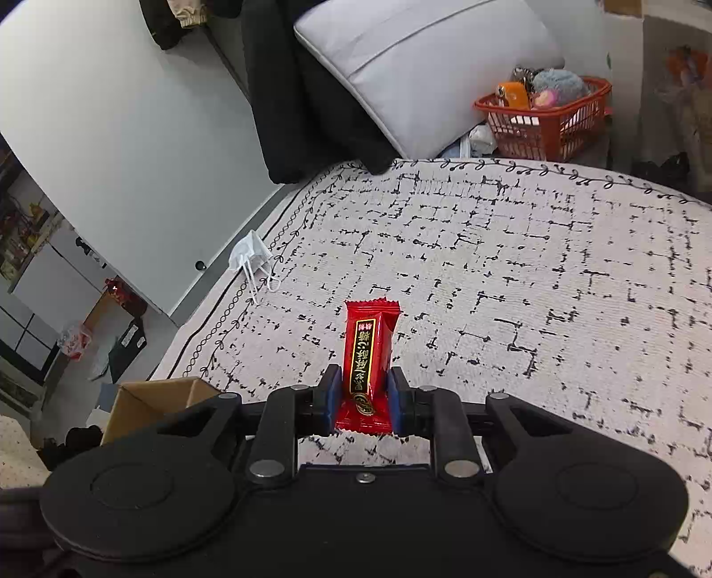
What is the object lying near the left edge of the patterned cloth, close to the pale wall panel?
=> A face mask
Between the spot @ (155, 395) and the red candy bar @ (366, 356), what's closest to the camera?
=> the red candy bar
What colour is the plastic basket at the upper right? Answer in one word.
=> Red
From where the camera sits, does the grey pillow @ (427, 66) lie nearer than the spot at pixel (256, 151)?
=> yes
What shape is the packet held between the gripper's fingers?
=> It is a narrow, upright rectangle.
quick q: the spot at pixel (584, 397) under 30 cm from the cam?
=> yes
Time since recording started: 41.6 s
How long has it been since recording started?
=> 41.6 s
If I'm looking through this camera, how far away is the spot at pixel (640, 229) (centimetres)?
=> 22.1 cm
